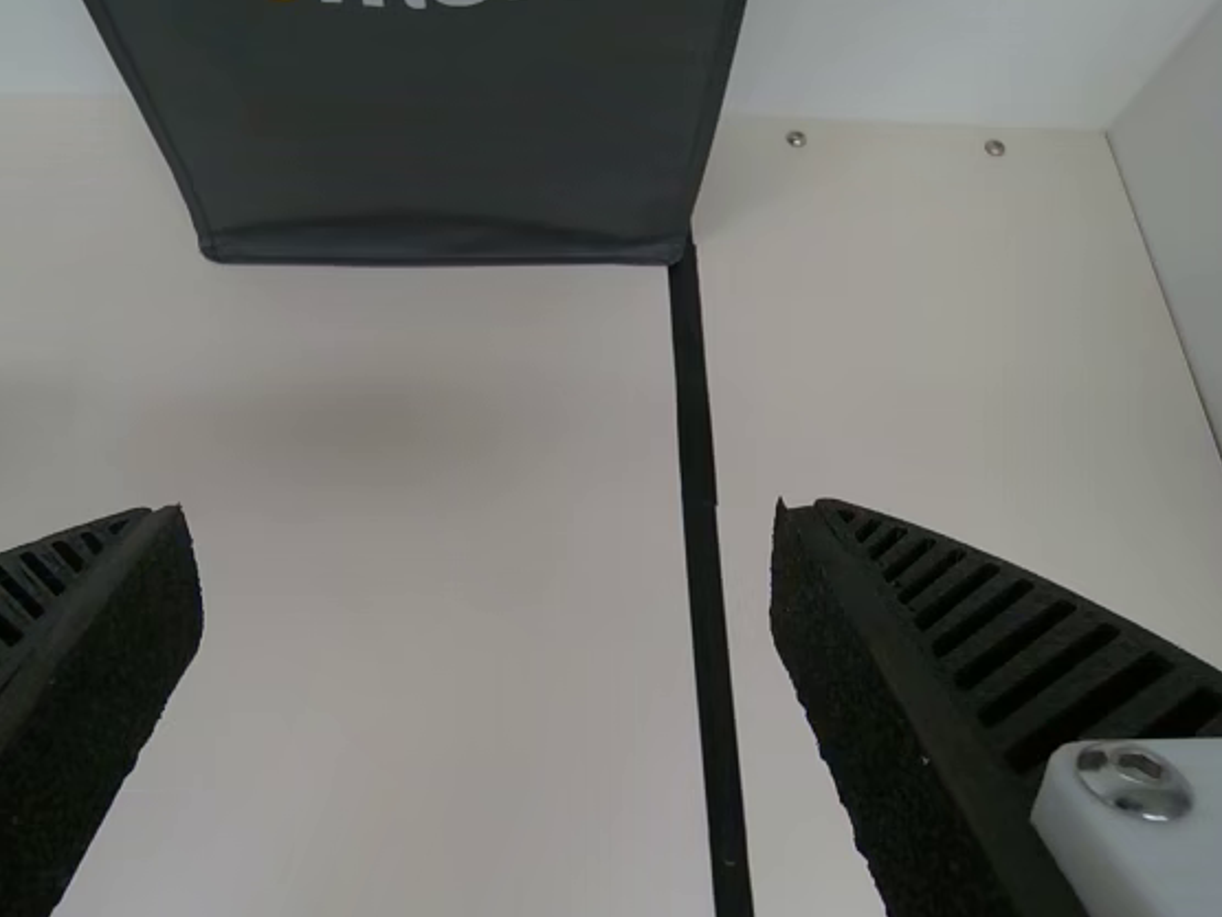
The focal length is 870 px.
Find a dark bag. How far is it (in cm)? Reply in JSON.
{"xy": [357, 104], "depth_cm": 41.5}
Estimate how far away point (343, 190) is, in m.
0.473
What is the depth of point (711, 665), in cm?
43.4
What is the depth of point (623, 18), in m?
0.377
